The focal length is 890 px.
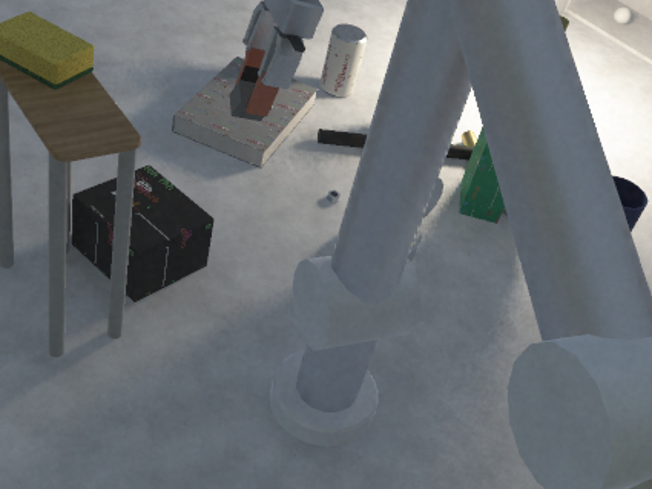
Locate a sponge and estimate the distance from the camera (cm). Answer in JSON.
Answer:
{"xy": [42, 49], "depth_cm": 97.8}

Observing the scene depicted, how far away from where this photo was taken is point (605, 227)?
584 mm

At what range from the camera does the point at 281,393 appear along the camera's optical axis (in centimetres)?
109.8

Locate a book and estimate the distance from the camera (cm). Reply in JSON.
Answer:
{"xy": [241, 135], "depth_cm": 148.3}

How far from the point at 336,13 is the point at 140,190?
0.877 metres

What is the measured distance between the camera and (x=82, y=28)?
1688mm

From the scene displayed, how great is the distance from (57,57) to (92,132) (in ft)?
0.318

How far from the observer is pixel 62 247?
1.001 metres

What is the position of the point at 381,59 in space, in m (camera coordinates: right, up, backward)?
(0.115, 0.381, -1.845)

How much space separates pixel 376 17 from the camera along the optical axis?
1.979 metres

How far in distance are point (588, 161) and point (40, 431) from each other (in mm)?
714

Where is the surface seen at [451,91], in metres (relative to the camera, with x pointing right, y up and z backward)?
(0.111, 0.135, -0.787)

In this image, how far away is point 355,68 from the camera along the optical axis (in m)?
1.662

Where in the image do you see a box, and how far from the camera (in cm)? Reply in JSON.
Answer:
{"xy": [155, 232], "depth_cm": 118.4}

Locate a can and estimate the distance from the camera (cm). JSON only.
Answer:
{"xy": [342, 60], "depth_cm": 164.3}

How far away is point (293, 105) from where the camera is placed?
1.584 metres

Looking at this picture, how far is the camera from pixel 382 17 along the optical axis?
1.985 metres
